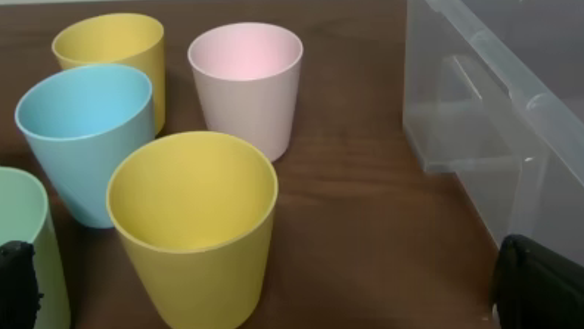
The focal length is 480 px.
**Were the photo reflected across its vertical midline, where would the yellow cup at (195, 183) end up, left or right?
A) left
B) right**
B

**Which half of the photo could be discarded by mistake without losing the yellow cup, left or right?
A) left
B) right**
B

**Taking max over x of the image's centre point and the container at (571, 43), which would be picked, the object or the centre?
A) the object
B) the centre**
A

